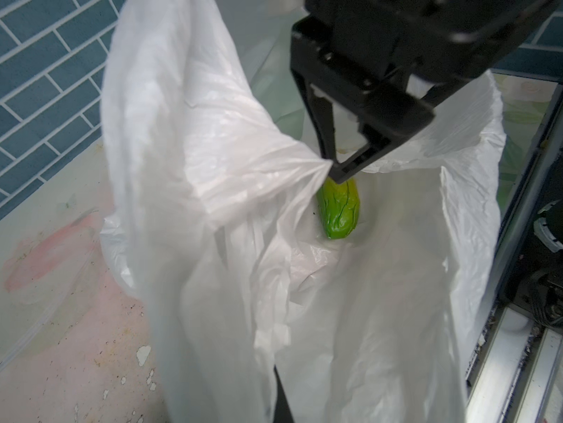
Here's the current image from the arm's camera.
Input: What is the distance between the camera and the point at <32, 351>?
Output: It's about 27.5cm away.
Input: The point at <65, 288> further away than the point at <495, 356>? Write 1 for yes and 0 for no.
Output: 1
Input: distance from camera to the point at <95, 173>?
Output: Maybe 44.7cm.
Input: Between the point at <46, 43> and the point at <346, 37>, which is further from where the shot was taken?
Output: Looks like the point at <46, 43>.
